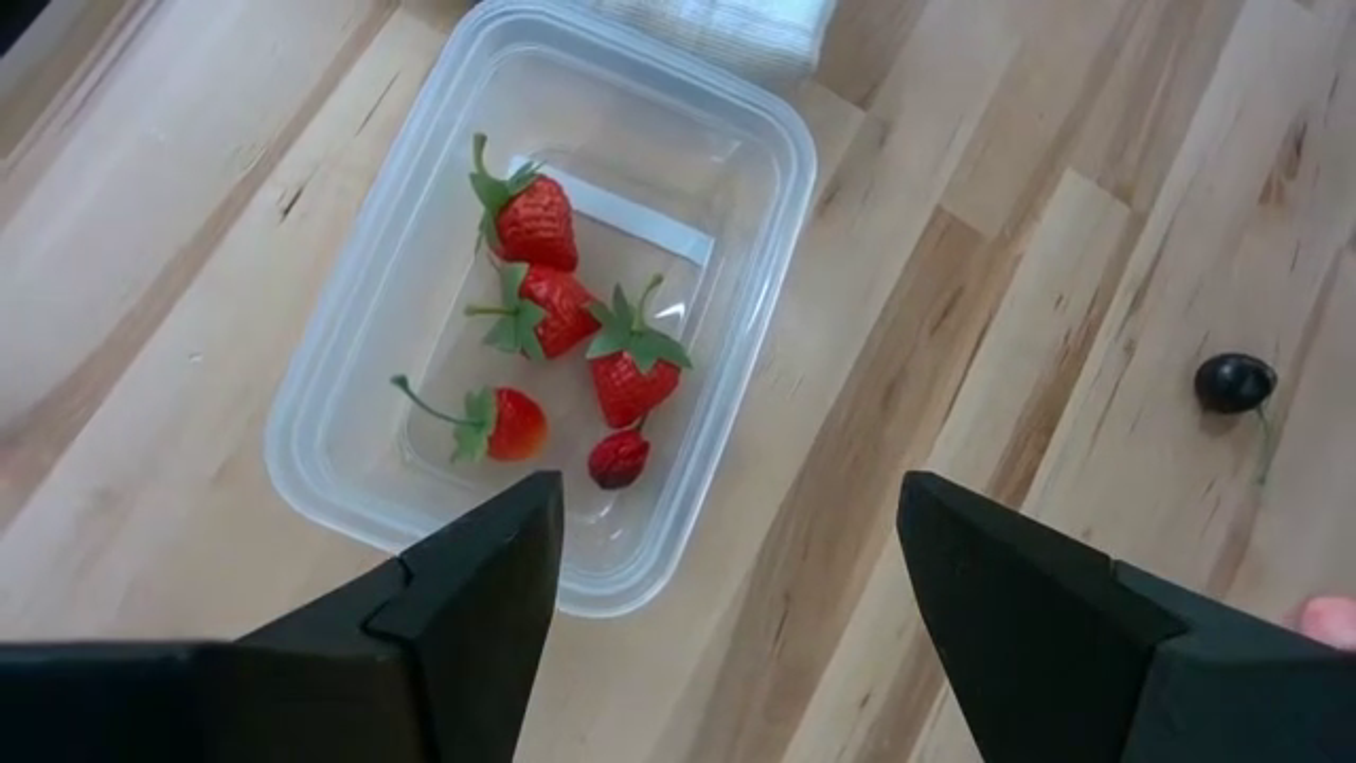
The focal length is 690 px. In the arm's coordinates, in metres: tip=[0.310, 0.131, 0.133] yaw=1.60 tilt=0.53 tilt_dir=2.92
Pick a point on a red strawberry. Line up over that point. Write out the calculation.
Red strawberry: at (530, 215)
Spot straight below the gripper: (672, 503)
Gap right in the picture ≈ -0.045 m
Gap up in the picture ≈ 0.094 m
Picture right, in the arm's axes = (cos(yaw), sin(yaw)) = (cos(1.60), sin(1.60)) = (-0.029, 1.000)
Picture up, in the arm's axes = (-sin(yaw), cos(yaw)) = (-1.000, -0.029)
Move = gap right × picture right + gap up × picture up = -0.045 × (-0.029, 1.000) + 0.094 × (-1.000, -0.029) = (-0.093, -0.048) m
Goal = tip + move = (0.310, 0.131) + (-0.093, -0.048) = (0.217, 0.083) m
Length of the move = √((-0.093)² + (-0.048)²) = 0.105 m
Lined up already (within 0.02 m)? 0.105 ≥ 0.02, so no
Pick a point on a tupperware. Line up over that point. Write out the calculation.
Tupperware: at (674, 149)
Spot straight below the gripper: (672, 503)
Gap right in the picture ≈ 0.007 m
Gap up in the picture ≈ 0.139 m
Picture right, in the arm's axes = (cos(yaw), sin(yaw)) = (cos(1.60), sin(1.60)) = (-0.029, 1.000)
Picture up, in the arm's axes = (-sin(yaw), cos(yaw)) = (-1.000, -0.029)
Move = gap right × picture right + gap up × picture up = 0.007 × (-0.029, 1.000) + 0.139 × (-1.000, -0.029) = (-0.139, 0.003) m
Goal = tip + move = (0.310, 0.131) + (-0.139, 0.003) = (0.171, 0.134) m
Length of the move = √((-0.139)² + 0.003²) = 0.139 m
Lined up already (within 0.02 m)? 0.139 ≥ 0.02, so no
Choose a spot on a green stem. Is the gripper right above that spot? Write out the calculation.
Green stem: at (397, 380)
Spot straight below the gripper: (672, 503)
Gap right in the picture ≈ -0.093 m
Gap up in the picture ≈ 0.043 m
Picture right, in the arm's axes = (cos(yaw), sin(yaw)) = (cos(1.60), sin(1.60)) = (-0.029, 1.000)
Picture up, in the arm's axes = (-sin(yaw), cos(yaw)) = (-1.000, -0.029)
Move = gap right × picture right + gap up × picture up = -0.093 × (-0.029, 1.000) + 0.043 × (-1.000, -0.029) = (-0.040, -0.094) m
Goal = tip + move = (0.310, 0.131) + (-0.040, -0.094) = (0.270, 0.037) m
Length of the move = √((-0.040)² + (-0.094)²) = 0.102 m
Lined up (within 0.02 m)? 0.102 ≥ 0.02, so no
